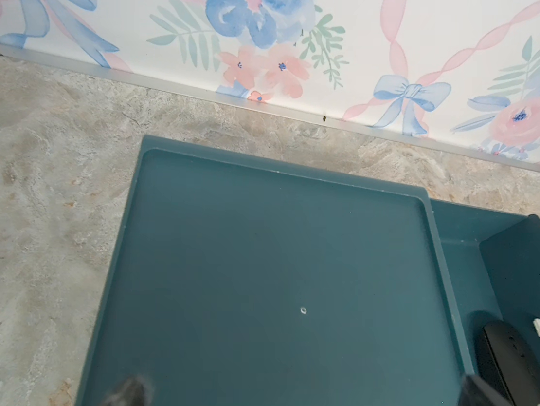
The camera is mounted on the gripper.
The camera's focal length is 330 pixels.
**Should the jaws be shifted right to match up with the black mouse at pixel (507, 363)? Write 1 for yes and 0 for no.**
1

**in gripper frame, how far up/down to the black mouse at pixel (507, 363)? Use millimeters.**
Shift 149 mm down.

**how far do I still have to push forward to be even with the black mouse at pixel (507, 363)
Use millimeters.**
Roughly 127 mm ahead of the tips.

